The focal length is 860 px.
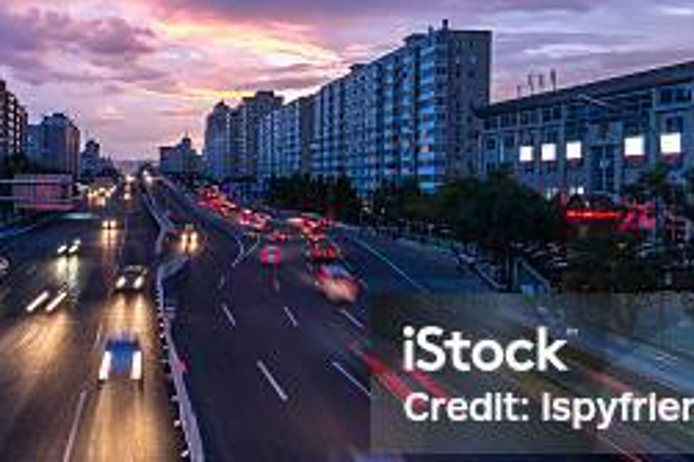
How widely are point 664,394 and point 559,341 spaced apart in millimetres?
8253

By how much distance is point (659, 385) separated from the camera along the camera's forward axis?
1110 inches

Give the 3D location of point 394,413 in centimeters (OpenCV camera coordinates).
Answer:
(123, 536, 2615)

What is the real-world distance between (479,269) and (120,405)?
44.6 meters

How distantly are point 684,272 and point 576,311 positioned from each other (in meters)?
7.29

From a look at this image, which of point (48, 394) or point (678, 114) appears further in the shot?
point (678, 114)

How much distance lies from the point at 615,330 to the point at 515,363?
4.16 metres

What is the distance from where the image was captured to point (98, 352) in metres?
33.4

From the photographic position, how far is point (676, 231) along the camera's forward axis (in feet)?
131

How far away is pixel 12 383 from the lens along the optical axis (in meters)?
27.9

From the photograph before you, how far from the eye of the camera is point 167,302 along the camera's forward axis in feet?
156

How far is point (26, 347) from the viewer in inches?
1344

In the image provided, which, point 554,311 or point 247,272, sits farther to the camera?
point 247,272

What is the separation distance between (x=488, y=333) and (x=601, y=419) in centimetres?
1554

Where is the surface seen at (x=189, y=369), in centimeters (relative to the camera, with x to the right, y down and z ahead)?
(-580, 499, 3074)

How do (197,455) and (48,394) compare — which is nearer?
(197,455)

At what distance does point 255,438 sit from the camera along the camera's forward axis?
22581mm

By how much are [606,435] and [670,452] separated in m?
2.67

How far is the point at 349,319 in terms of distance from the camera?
4313cm

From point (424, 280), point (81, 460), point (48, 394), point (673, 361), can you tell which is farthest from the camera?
point (424, 280)

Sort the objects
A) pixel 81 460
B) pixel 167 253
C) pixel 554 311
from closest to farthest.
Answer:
pixel 81 460 < pixel 554 311 < pixel 167 253

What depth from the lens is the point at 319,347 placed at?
3562 cm

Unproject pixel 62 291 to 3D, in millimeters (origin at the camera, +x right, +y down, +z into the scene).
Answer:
(-17881, 3827, 51714)
